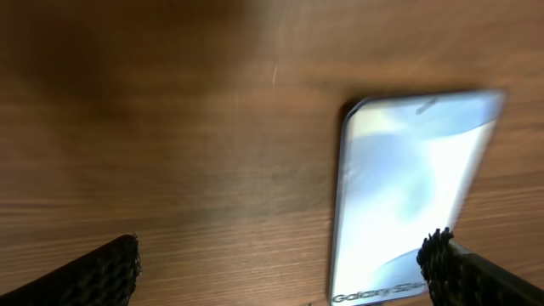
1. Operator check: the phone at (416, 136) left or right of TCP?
right
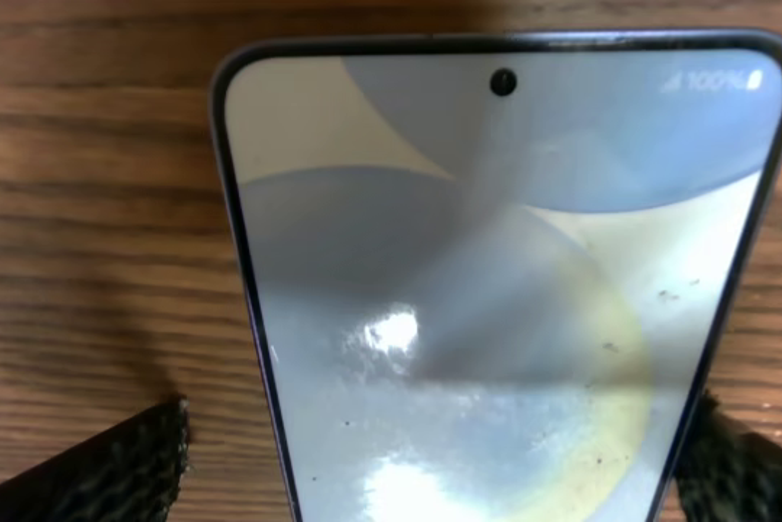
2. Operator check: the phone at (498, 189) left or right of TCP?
right
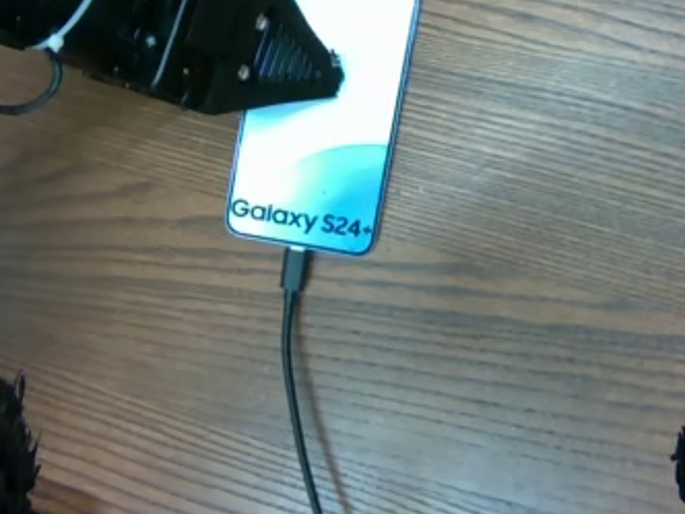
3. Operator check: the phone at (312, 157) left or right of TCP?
left
